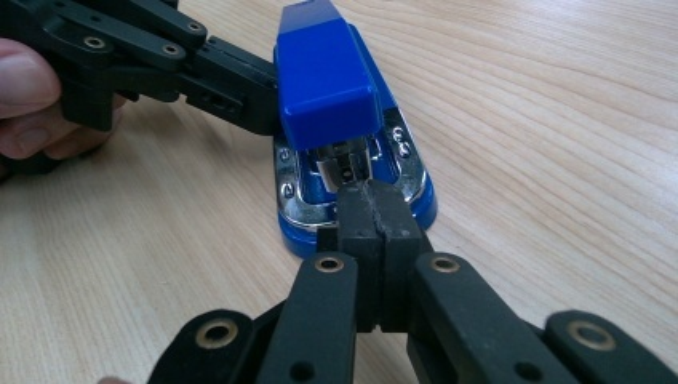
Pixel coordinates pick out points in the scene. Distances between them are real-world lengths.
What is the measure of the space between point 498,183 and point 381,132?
48mm

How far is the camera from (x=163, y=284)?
0.429 ft

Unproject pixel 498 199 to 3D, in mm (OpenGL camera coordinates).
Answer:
(58, -3, -125)

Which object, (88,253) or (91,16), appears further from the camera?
(88,253)

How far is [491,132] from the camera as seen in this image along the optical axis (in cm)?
14.4

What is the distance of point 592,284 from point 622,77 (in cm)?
10.0

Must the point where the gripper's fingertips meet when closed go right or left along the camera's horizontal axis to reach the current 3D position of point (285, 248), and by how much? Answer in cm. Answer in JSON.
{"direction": "left", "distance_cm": 2.9}

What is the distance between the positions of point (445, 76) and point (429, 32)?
4.0 cm

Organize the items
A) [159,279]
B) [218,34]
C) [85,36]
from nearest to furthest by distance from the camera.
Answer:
[85,36], [159,279], [218,34]

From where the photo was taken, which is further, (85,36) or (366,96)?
(85,36)

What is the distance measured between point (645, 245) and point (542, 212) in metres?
0.029

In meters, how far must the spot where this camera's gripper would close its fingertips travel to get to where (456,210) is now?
0.037

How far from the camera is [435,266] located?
0.227 ft

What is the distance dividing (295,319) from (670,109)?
165mm

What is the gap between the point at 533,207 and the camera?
0.121 metres

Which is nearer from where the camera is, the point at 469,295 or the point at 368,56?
the point at 469,295

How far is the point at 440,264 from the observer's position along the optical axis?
7.1 cm

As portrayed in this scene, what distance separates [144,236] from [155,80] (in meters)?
0.065

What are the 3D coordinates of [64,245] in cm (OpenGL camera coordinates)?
(-12.0, -2.4, -15.1)

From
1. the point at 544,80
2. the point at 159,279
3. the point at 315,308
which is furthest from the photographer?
the point at 544,80

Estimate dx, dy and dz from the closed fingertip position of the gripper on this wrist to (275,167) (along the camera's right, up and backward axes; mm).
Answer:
(-33, 16, -22)

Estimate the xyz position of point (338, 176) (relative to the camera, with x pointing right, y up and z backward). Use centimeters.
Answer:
(0.0, 0.4, -10.0)

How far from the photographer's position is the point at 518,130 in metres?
0.142

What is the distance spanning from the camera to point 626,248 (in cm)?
10.7

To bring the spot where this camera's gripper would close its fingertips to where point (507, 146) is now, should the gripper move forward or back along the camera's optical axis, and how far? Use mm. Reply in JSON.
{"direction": "forward", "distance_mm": 26}

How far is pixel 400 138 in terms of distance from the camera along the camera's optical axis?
130mm

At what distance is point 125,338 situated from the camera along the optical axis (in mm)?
121
